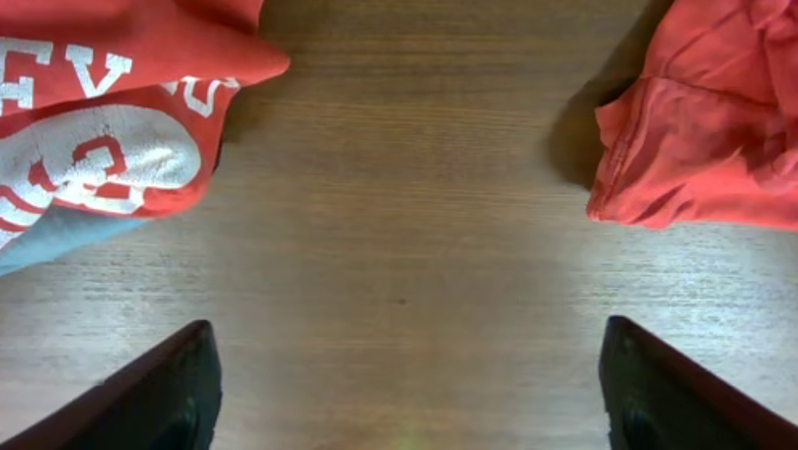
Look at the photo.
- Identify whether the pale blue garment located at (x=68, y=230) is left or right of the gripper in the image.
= left
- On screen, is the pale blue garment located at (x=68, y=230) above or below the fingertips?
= above
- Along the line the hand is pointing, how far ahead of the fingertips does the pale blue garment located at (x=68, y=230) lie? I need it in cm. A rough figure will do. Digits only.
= 13
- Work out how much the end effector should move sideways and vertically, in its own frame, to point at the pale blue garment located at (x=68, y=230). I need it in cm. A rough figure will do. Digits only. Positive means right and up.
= [-16, -6]
